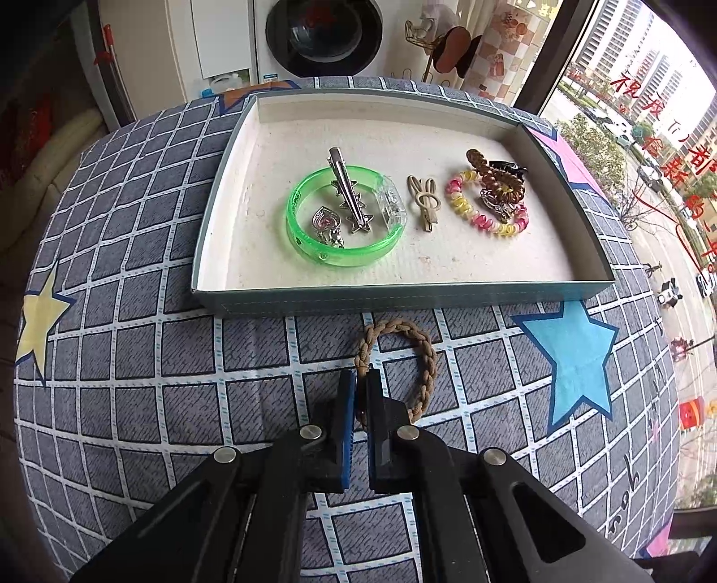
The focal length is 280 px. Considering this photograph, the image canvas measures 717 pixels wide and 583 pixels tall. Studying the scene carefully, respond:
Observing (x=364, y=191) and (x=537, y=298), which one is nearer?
(x=537, y=298)

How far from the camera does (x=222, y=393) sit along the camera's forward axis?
5.08 inches

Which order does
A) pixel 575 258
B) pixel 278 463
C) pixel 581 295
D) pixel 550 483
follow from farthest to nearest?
pixel 575 258 → pixel 581 295 → pixel 550 483 → pixel 278 463

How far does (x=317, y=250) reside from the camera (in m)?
0.15

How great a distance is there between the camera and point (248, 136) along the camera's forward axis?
0.19 meters

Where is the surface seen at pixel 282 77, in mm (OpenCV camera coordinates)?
(-354, -1026, 888)

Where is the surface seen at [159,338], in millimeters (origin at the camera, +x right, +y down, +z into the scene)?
(-122, 19, 134)

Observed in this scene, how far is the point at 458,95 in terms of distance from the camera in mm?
290

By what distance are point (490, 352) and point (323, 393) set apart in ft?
0.33

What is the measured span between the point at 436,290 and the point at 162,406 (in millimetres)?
164

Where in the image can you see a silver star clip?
(347, 192)

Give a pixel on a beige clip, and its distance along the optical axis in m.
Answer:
(424,204), 0.185 m

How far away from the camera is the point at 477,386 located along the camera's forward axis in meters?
0.15

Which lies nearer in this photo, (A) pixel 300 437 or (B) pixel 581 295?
(A) pixel 300 437

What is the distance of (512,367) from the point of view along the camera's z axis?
152 millimetres

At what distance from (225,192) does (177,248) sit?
0.171 feet

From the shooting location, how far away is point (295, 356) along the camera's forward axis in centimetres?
14.2

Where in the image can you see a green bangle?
(345,215)

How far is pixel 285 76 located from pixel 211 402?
1.34 meters

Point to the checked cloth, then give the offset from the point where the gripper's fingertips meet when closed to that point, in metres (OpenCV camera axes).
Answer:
(147, 358), offset (-0.129, -0.004, -0.002)

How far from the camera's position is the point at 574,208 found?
0.19 m

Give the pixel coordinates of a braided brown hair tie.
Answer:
(396,365)

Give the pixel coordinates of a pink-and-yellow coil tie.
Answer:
(486,208)
